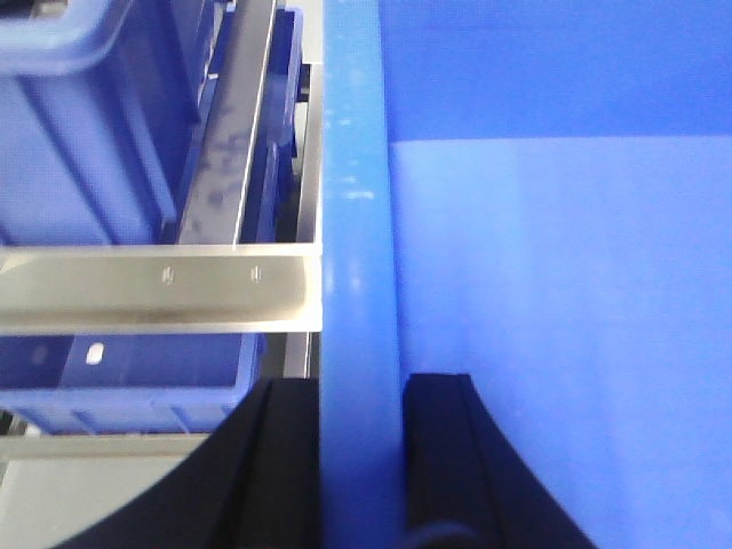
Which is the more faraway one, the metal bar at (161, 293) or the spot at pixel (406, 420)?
The metal bar at (161, 293)
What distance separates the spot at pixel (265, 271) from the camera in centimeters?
About 36.9 cm
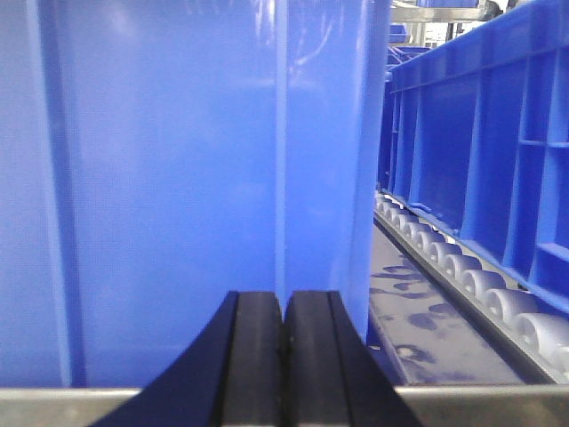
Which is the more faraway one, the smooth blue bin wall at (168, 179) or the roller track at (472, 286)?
The roller track
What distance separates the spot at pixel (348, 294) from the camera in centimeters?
About 20.7 cm
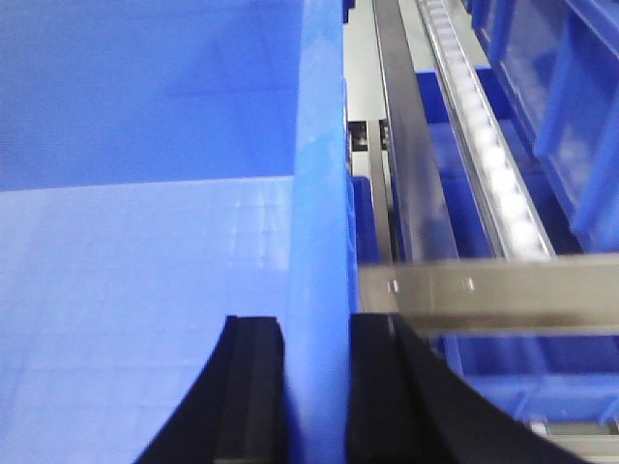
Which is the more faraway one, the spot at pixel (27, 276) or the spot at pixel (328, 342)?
The spot at pixel (27, 276)
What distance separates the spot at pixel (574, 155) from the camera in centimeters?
About 40.6 cm
